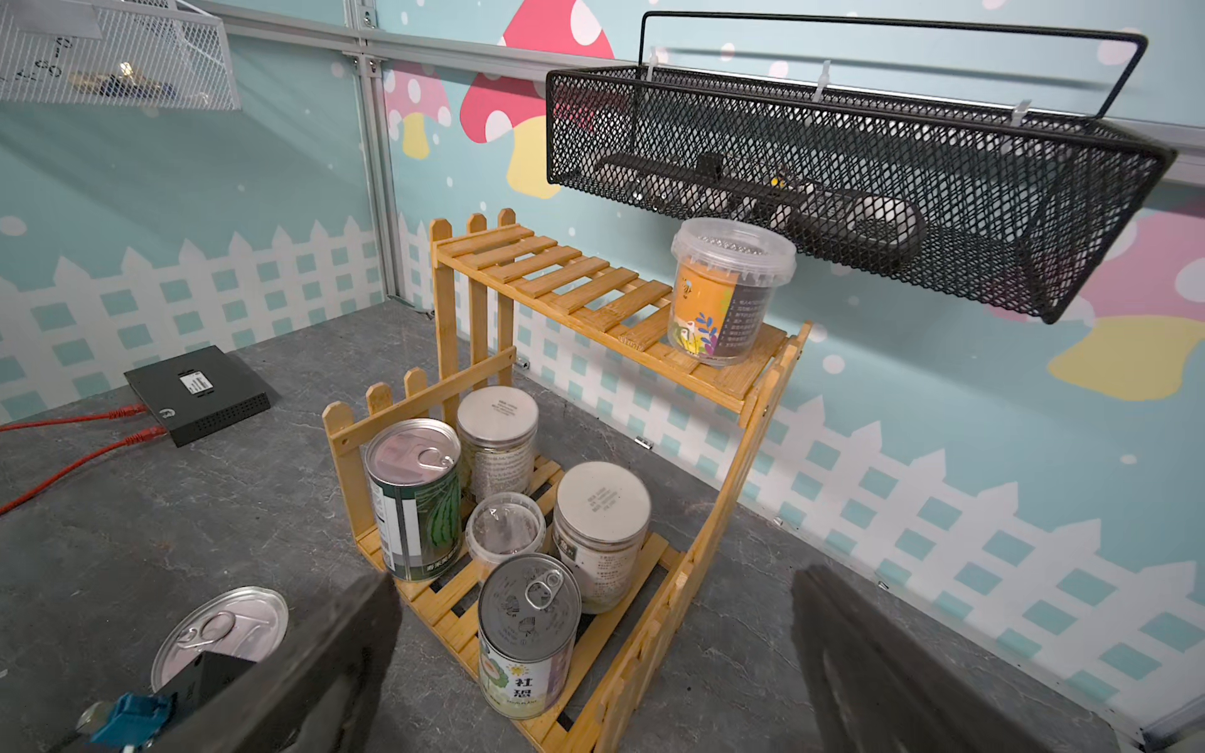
Width-wise, the white-lidded jar seen at (604, 506) comes in at 7.7cm.
Physically, the tall can seen at (412, 456) is about 13.8cm in length.
